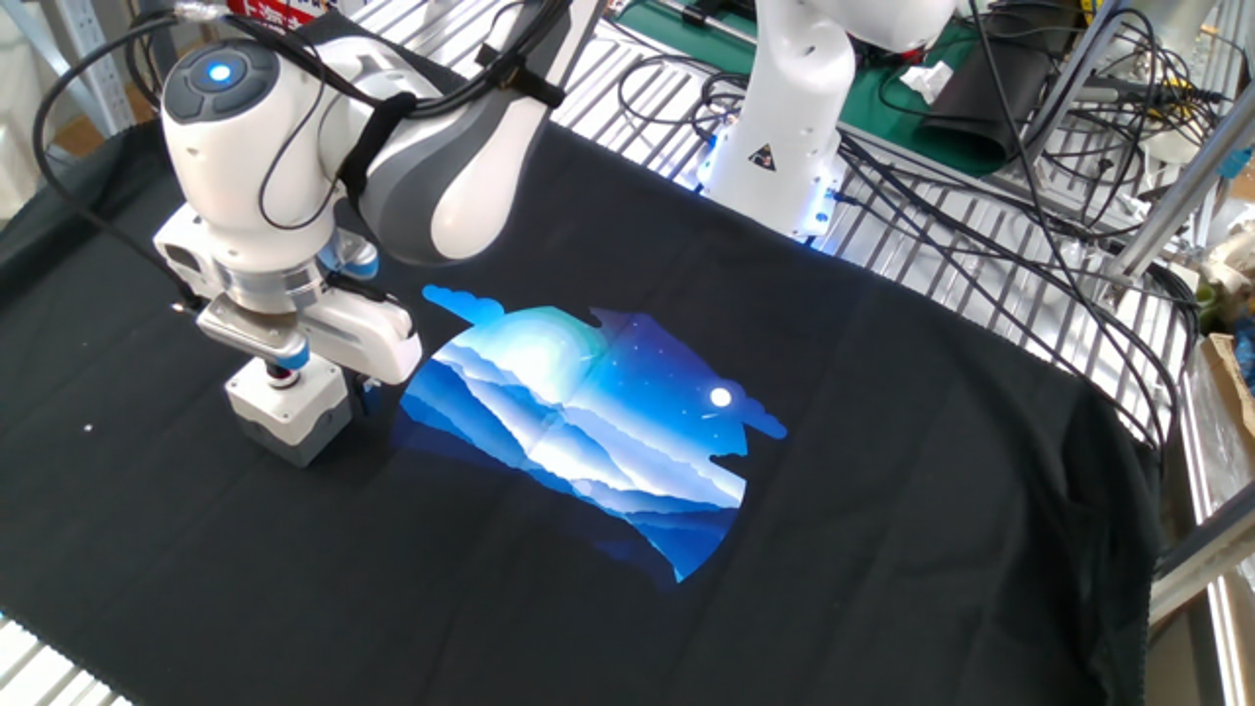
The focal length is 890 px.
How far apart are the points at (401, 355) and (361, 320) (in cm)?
4.5
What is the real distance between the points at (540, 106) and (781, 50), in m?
0.469
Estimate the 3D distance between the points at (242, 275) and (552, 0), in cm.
27.9
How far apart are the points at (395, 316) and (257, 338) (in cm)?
18.2
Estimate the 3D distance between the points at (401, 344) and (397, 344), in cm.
0.6
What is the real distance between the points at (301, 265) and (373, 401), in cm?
20.6
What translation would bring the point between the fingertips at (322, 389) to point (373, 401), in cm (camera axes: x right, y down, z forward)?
4.9, 1.0, -1.1
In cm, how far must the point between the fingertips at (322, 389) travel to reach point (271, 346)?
6.0
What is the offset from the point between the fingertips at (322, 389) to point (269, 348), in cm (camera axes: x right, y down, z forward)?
-3.4, -3.7, -3.4
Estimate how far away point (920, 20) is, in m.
0.829
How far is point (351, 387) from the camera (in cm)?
75.0
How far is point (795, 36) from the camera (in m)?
0.944
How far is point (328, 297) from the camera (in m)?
0.661
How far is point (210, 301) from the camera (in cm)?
71.2
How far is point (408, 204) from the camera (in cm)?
54.3
